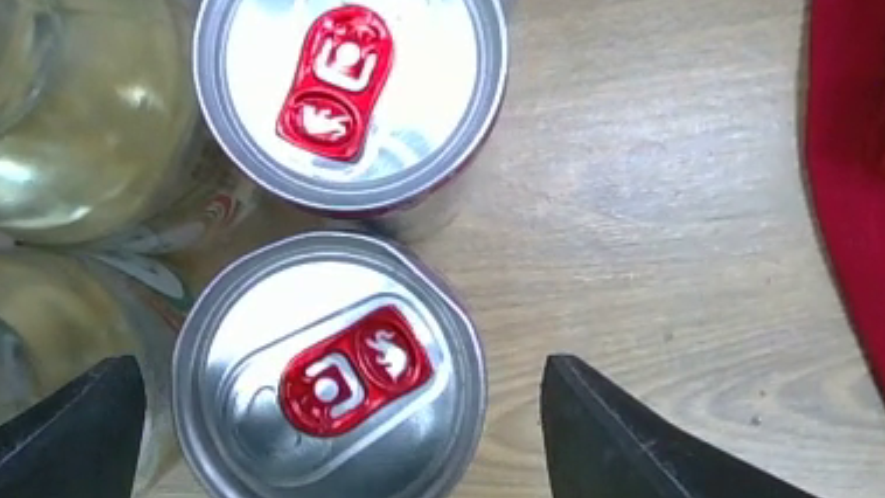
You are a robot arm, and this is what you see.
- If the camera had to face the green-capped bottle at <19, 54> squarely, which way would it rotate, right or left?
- Left
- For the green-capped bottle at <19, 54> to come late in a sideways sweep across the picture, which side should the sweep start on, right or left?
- Right
